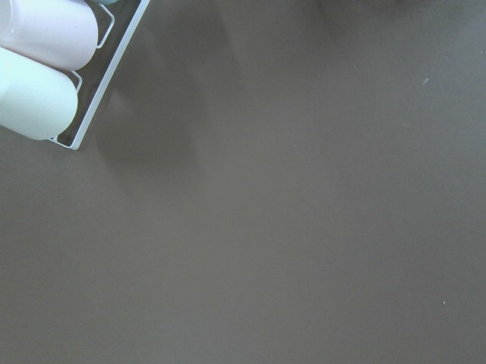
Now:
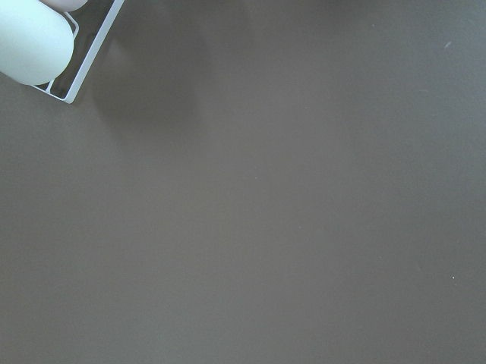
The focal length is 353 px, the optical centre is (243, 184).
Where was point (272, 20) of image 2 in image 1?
[260, 65]
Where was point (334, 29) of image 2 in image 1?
[318, 72]
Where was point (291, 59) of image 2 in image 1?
[279, 101]
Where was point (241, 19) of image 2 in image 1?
[231, 66]
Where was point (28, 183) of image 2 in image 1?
[38, 226]
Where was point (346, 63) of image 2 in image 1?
[331, 102]
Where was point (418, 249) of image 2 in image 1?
[408, 276]
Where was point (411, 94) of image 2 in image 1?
[394, 129]
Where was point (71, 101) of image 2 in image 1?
[76, 148]
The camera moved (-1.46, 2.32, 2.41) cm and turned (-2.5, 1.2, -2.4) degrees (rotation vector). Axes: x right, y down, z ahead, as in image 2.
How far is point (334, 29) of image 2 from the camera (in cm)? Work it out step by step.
Same point in image 1: (318, 72)
Lens distortion: small
With the camera's turn undone = (318, 72) rotated by (2.5, -1.2, 2.4) degrees = (316, 58)
Parallax in y = 58 − 29 = 29 px
Pixels from centre = 58 − 184 = -126 px
Depth = (focal length × move down − pixels from centre × move ahead) ÷ parallax = (353 × 2.32 − (-126) × 2.41) ÷ 29 = (818.96 − (-303.66)) ÷ 29 = 1122.62 ÷ 29 = 38.7 cm
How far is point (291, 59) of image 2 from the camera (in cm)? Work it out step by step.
Same point in image 1: (279, 101)
Lens distortion: small
With the camera's turn undone = (279, 101) rotated by (2.5, -1.2, 2.4) degrees = (276, 86)
Parallax in y = 86 − 59 = 27 px
Pixels from centre = 86 − 184 = -98 px
Depth = (focal length × move down − pixels from centre × move ahead) ÷ parallax = (353 × 2.32 − (-98) × 2.41) ÷ 27 = (818.96 − (-236.18)) ÷ 27 = 1055.14 ÷ 27 = 39.1 cm
